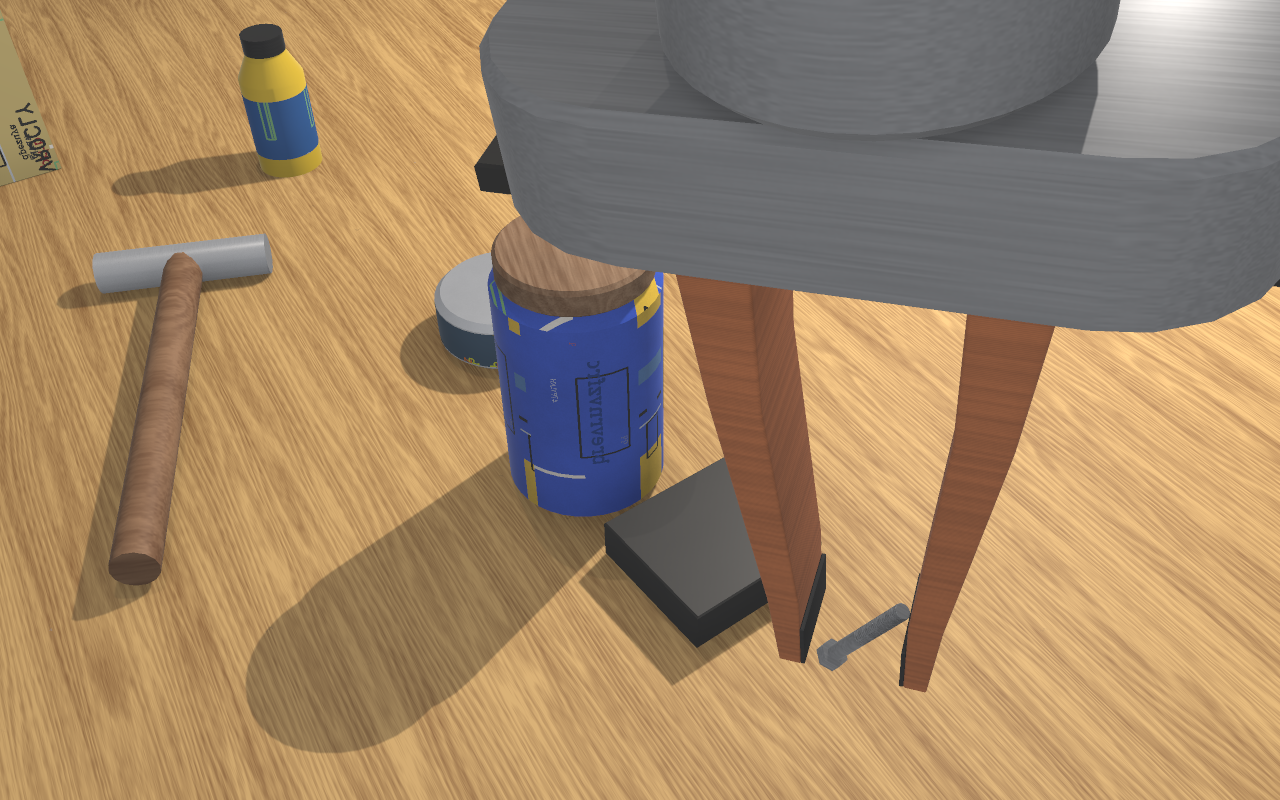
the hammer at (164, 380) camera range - 68.5 cm.
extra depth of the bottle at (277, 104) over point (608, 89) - 70.3 cm.
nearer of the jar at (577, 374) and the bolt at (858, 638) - The bolt.
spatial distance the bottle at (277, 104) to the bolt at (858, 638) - 72.1 cm.
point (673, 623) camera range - 57.9 cm.
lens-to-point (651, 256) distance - 16.8 cm.
